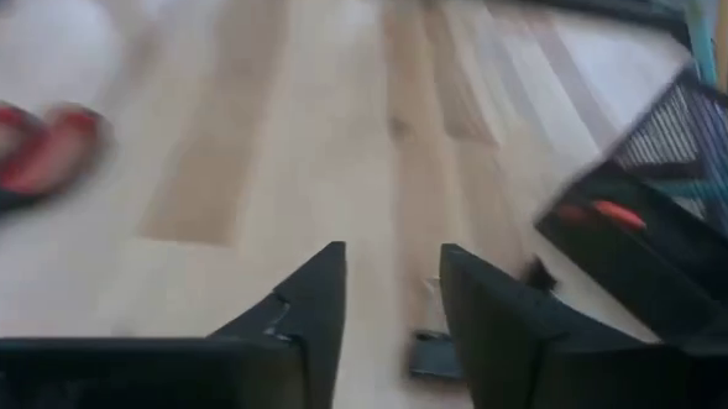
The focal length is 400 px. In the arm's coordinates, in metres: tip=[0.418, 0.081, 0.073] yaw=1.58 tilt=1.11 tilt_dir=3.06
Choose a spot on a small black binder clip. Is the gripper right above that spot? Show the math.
Small black binder clip: at (435, 354)
Going straight down, the gripper lands at: (339, 367)
Gap right in the picture ≈ 0.042 m
Gap up in the picture ≈ 0.006 m
Picture right, in the arm's axes = (cos(yaw), sin(yaw)) = (cos(1.58), sin(1.58)) = (-0.009, 1.000)
Picture up, in the arm's axes = (-sin(yaw), cos(yaw)) = (-1.000, -0.009)
Move = gap right × picture right + gap up × picture up = 0.042 × (-0.009, 1.000) + 0.006 × (-1.000, -0.009) = (-0.006, 0.042) m
Goal = tip + move = (0.418, 0.081) + (-0.006, 0.042) = (0.412, 0.123) m
Length of the move = √((-0.006)² + 0.042²) = 0.042 m
Lined up (within 0.02 m)? 0.042 ≥ 0.02, so no
